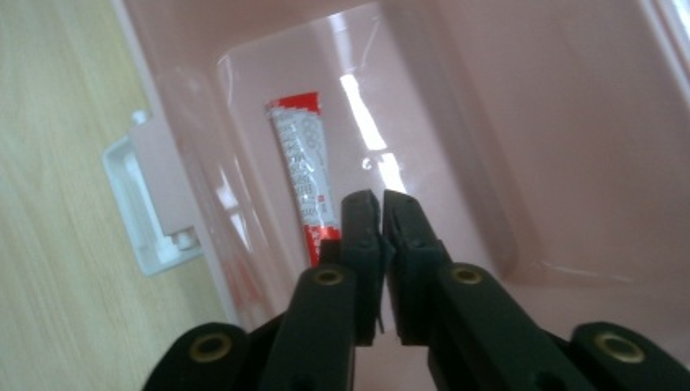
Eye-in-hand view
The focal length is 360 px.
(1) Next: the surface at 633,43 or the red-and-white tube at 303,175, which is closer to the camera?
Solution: the surface at 633,43
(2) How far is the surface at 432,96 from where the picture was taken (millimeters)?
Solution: around 233 mm
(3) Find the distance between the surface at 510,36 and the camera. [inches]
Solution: around 6.8 in
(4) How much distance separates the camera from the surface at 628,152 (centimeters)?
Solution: around 13.6 cm
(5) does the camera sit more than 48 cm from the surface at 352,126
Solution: no
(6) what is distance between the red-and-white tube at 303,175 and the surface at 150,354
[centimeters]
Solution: around 14.2 cm
